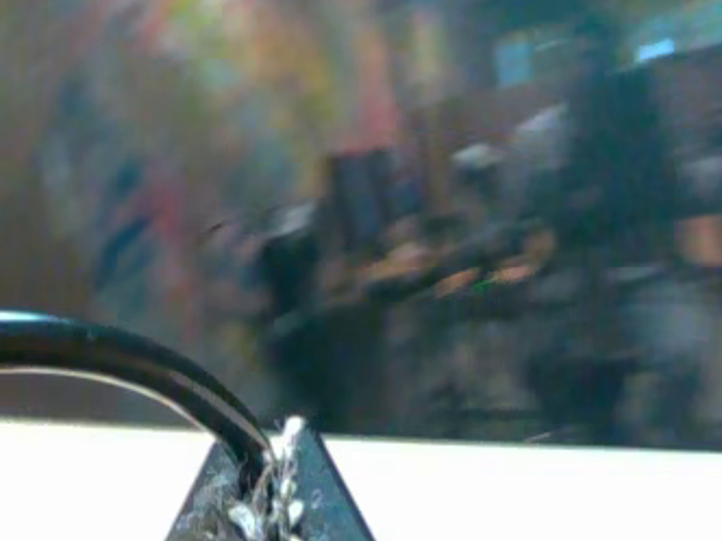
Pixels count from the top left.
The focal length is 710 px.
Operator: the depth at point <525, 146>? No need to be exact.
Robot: 462mm
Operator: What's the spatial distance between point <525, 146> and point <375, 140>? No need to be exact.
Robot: 96mm
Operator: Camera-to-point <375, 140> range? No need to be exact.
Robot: 486mm
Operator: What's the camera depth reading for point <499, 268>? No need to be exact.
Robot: 484mm
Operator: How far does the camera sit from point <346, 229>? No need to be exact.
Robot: 505mm
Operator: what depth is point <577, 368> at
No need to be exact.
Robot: 485mm
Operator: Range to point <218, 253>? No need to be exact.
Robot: 536mm
